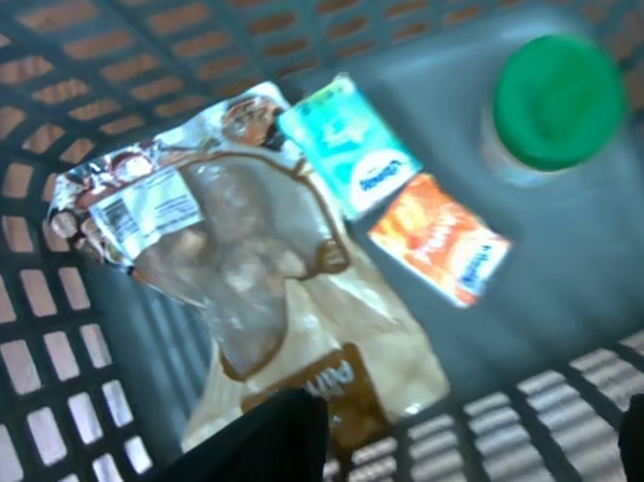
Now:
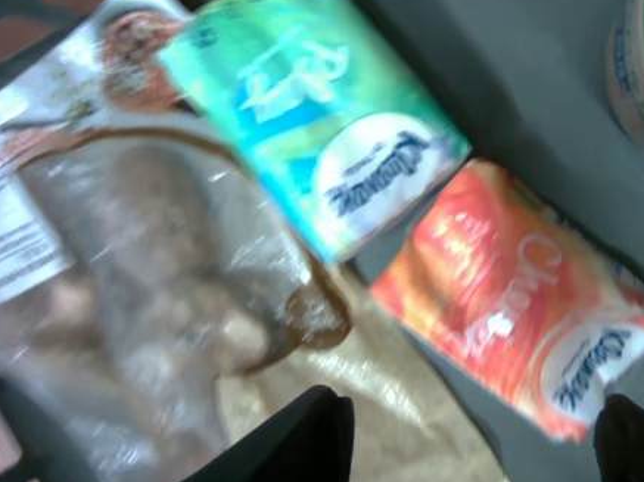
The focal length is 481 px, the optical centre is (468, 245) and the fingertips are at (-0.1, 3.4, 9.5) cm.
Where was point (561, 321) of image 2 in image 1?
[463, 240]
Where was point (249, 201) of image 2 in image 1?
[297, 194]
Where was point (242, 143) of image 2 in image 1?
[318, 157]
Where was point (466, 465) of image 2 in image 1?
[413, 339]
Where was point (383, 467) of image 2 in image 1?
[372, 334]
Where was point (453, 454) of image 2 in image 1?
[406, 332]
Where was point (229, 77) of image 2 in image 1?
[316, 128]
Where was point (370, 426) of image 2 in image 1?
[362, 314]
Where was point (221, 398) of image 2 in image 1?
[286, 289]
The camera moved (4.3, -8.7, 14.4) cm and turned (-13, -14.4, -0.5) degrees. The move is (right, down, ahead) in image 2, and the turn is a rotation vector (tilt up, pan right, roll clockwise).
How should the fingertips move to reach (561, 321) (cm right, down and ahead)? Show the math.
Match in image 1: (463, 240)
Lens distortion: small
Corrected for the turn = (463, 240) rotated by (13, 14.4, 0.5) degrees = (589, 127)
Disparity in y = 127 - 321 = -194 px
Pixels from centre = 127 - 245 = -118 px
Depth = (focal length · move down - pixels from centre · move ahead) / disparity = (481 · (-8.7) - (-118) · 14.4) / (-194) = (-4184.7 - (-1699.2)) / (-194) = -2485.5 / (-194) = 12.8 cm
Right of the camera = (x - centre x) · depth / focal length = (561 - 468) · 12.8 / 481 = 2.5 cm
Down from the camera = (y - centre y) · depth / focal length = (321 - 245) · 12.8 / 481 = 2.0 cm
Offset = (right, down, depth) - fingertips = (2.5, 2.0, 12.8) - (-0.1, 3.4, 9.5) = (2.6, -1.4, 3.3) cm
If I closed now, would that point be between the fingertips? no
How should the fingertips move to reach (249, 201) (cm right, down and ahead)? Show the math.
Match in image 1: (297, 194)
Lens distortion: small
Corrected for the turn = (297, 194) rotated by (13, 14.4, 0.5) degrees = (421, 84)
Disparity in x = 421 - 249 = 172 px
Pixels from centre = 421 - 468 = -47 px
Depth = (focal length · move right - pixels from centre · move ahead) / disparity = (481 · 4.3 - (-47) · 14.4) / 172 = (2068.3 - (-676.8)) / 172 = 2745.1 / 172 = 16.0 cm
Right of the camera = (x - centre x) · depth / focal length = (249 - 468) · 16.0 / 481 = -7.3 cm
Down from the camera = (y - centre y) · depth / focal length = (201 - 245) · 16.0 / 481 = -1.5 cm
Offset = (right, down, depth) - fingertips = (-7.3, -1.5, 16.0) - (-0.1, 3.4, 9.5) = (-7.2, -4.9, 6.5) cm
If I closed now, would that point be between the fingertips? no
